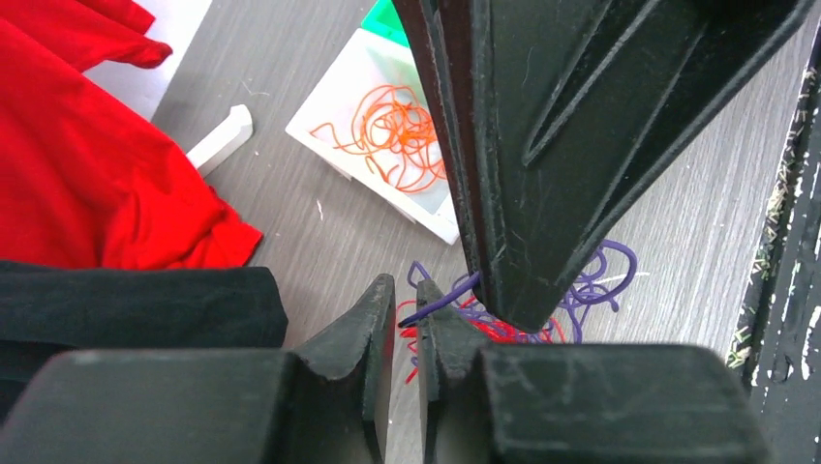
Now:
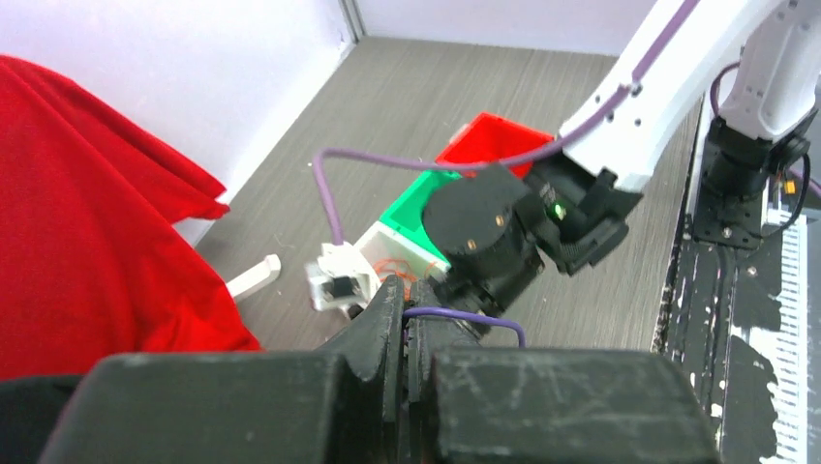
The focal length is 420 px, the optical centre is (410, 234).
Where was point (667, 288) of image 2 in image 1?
[812, 69]
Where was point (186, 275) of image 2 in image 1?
[124, 140]
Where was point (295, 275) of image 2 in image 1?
[273, 127]
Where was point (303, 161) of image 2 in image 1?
out of view
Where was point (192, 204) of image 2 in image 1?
[105, 40]
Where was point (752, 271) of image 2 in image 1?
out of view
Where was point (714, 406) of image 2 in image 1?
out of view
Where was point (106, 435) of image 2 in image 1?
on the gripper
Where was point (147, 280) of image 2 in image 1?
[78, 151]
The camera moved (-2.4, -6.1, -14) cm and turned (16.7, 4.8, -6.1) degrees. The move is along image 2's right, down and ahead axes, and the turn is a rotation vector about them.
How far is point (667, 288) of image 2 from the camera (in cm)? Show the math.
Match in image 1: (812, 69)
Lens distortion: small
Without the rotation = (812, 69) rotated by (-16.7, -4.8, 6.1) degrees = (739, 241)
Disparity in x = 739 - 667 = 72 px
Pixels from centre = 739 - 410 = 329 px
Depth = (focal length * move right - pixels from centre * move ahead) / disparity = (420 * (-2.4) - 329 * (-14)) / 72 = (-1008 - (-4606)) / 72 = 3598 / 72 = 50.0 cm
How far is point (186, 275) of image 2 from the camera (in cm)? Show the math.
Match in image 1: (124, 140)
Lens distortion: small
Without the rotation = (124, 140) rotated by (-16.7, -4.8, 6.1) degrees = (86, 229)
Disparity in x = 86 - 186 = -100 px
Pixels from centre = 86 - 410 = -324 px
Depth = (focal length * move right - pixels from centre * move ahead) / disparity = (420 * (-2.4) - (-324) * (-14)) / (-100) = (-1008 - 4536) / (-100) = -5544 / (-100) = 55.4 cm
